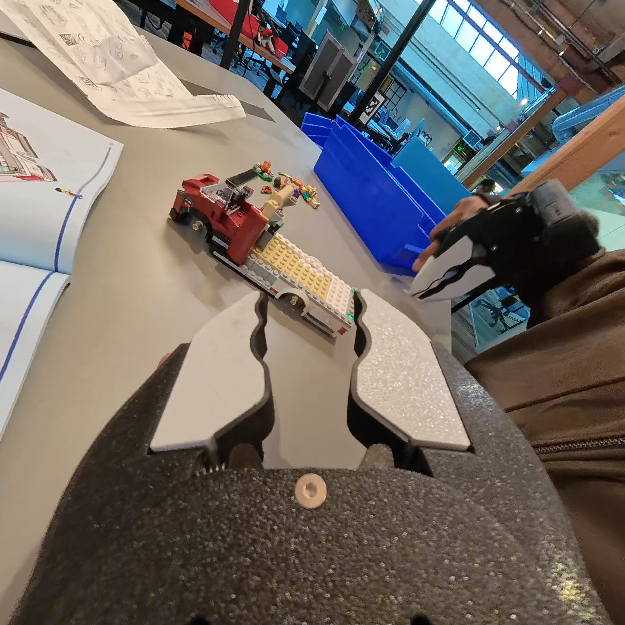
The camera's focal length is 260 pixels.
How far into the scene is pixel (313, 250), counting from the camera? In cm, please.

34.0 cm

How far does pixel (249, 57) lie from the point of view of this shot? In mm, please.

4025 mm

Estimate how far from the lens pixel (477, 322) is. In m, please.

3.583 m

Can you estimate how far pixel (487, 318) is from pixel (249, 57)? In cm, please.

538.0 cm

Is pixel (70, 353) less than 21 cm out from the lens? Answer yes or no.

Yes

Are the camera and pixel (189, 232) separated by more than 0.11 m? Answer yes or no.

Yes

